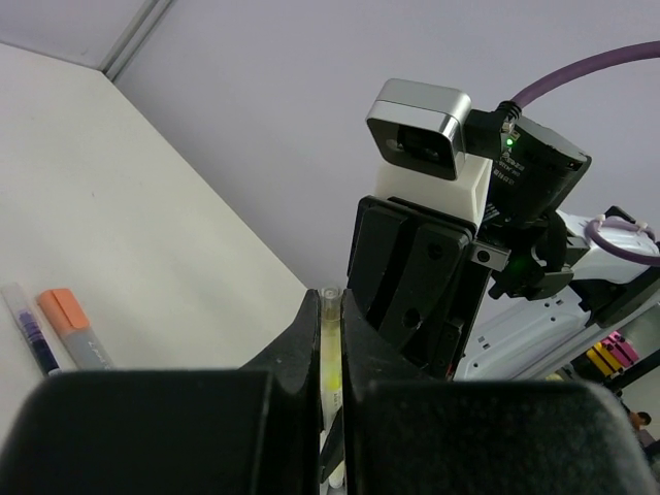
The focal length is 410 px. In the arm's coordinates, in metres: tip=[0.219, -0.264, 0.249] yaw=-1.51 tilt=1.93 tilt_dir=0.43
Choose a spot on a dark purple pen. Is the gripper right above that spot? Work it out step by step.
Dark purple pen: at (31, 335)
Where the gripper would land: below the picture
Error right in the picture ~ -0.097 m
Error up in the picture ~ 0.131 m
Picture right, in the arm's axes = (cos(yaw), sin(yaw)) = (cos(-1.51), sin(-1.51)) = (0.061, -0.998)
Picture up, in the arm's axes = (-sin(yaw), cos(yaw)) = (0.998, 0.061)
Move = error right * picture right + error up * picture up = -0.097 * (0.061, -0.998) + 0.131 * (0.998, 0.061) = (0.125, 0.105) m
New position = tip + move = (0.219, -0.264) + (0.125, 0.105) = (0.344, -0.159) m
Length of the move = sqrt(0.125**2 + 0.105**2) = 0.163 m
Lined up (within 0.02 m)? 0.163 >= 0.02, so no
